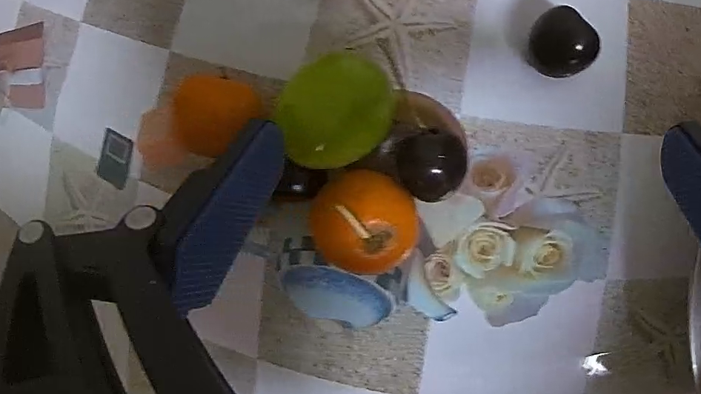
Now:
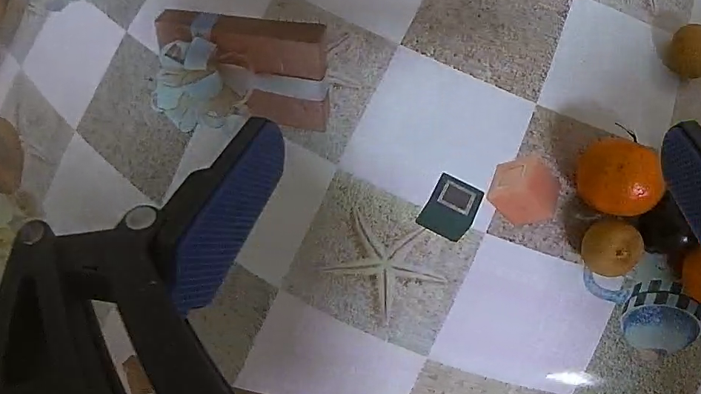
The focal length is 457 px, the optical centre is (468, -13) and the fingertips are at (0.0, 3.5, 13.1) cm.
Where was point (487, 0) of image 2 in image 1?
out of view
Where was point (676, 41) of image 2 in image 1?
out of view
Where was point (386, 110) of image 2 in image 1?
[74, 81]
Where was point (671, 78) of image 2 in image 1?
out of view
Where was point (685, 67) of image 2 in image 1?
out of view
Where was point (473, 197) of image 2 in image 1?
[127, 147]
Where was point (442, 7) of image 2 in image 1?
out of view
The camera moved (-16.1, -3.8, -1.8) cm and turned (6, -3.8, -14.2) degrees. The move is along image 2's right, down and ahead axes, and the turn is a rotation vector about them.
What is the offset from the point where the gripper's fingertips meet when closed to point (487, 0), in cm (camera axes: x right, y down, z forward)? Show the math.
Same point in image 1: out of view, so can't triangulate
Depth: about 22.1 cm
Right of the camera = (x - centre x) * depth / focal length = (487 - 468) * 22.1 / 457 = 0.9 cm
Down from the camera = (y - centre y) * depth / focal length = (0 - (-13)) * 22.1 / 457 = 0.6 cm
Offset = (right, down, depth) - fingertips = (0.9, 0.6, 22.1) - (0.0, 3.5, 13.1) = (0.9, -2.9, 9.0) cm
Between the fingers? no
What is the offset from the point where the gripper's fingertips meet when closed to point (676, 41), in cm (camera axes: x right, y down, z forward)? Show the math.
Same point in image 1: out of view, so can't triangulate
Depth: about 20.5 cm
Right of the camera: about 10.1 cm
Down from the camera: about 2.6 cm
Offset = (right, down, depth) - fingertips = (10.1, 2.6, 20.5) - (0.0, 3.5, 13.1) = (10.1, -0.9, 7.4) cm
Between the fingers? no
